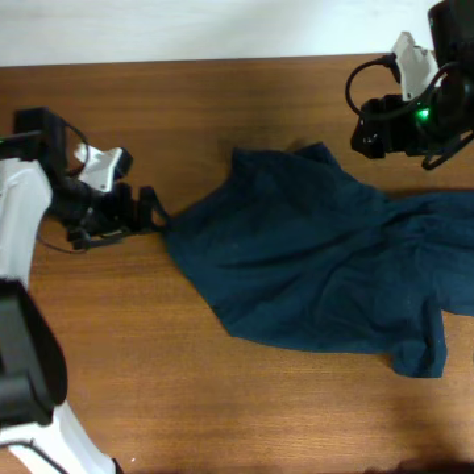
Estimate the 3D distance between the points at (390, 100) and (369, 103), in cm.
2.5
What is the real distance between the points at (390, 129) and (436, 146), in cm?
6.5
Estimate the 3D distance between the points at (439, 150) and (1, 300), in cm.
49.3
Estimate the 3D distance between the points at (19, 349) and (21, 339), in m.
0.010
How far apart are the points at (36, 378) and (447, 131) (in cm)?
46.6
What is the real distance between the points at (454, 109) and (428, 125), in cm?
7.7
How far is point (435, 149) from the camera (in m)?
0.697
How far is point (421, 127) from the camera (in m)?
0.661
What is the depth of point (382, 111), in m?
0.682
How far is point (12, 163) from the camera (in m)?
0.605
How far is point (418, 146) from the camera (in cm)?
68.7
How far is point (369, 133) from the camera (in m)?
0.693
